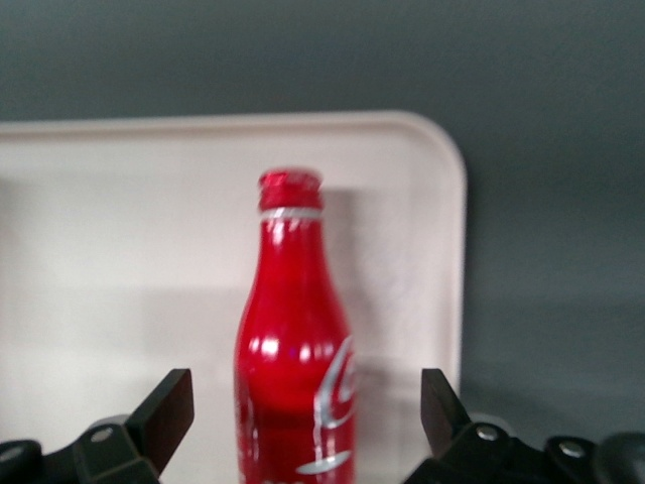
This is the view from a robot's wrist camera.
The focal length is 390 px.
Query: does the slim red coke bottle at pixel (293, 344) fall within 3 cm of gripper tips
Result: yes
